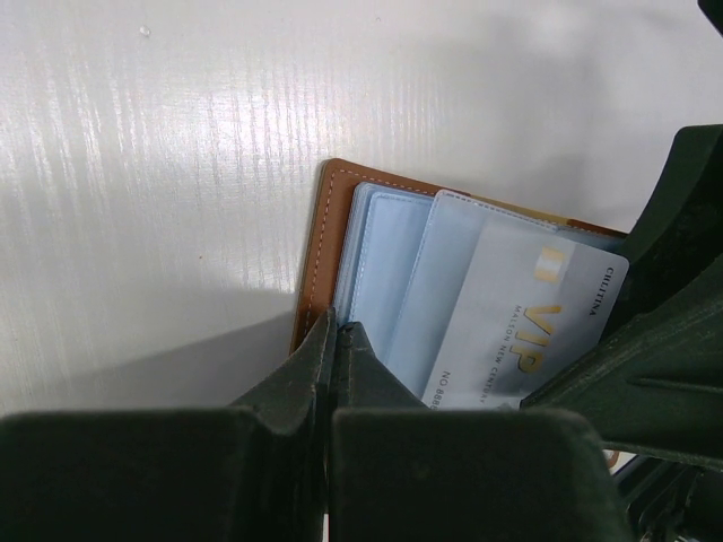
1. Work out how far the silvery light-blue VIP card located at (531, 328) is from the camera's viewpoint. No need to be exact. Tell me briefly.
154 millimeters.
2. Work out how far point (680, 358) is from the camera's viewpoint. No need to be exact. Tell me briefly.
129 millimeters.
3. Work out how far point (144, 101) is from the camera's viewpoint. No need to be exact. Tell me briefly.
114 millimeters.
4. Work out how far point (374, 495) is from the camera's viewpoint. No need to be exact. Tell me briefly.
30 millimeters.
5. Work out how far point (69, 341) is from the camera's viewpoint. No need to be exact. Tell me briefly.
112 millimeters.
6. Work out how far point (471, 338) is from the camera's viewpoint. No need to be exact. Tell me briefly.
155 millimeters.
